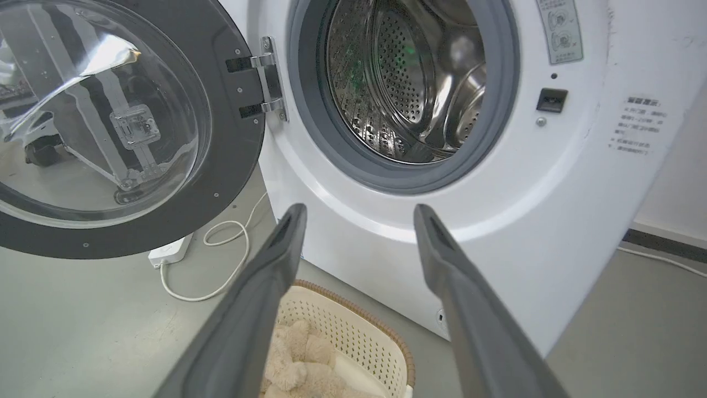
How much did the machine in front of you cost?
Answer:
I can't tell from the photo.
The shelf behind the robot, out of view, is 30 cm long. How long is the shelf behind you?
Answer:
30 cm
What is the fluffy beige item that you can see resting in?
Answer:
The fluffy beige item is in a cream-coloured basket on the floor.
In terms of distance from the camera, does point (650,211) exceed point (435,365)?
Answer:
Yes
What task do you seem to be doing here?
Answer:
I seem to be loading or unloading a washing machine.
What's the spatial distance between the hinge at (264,77) and point (63,233)? Tell me briefly.
Answer:
Straight-line distance, the hinge at (264,77) to point (63,233): 38.9cm.
Distance of the hinge at (264,77) from the lens? Use a full sentence.
Answer:
From where the picture was taken, the hinge at (264,77) is about 46.1cm away.
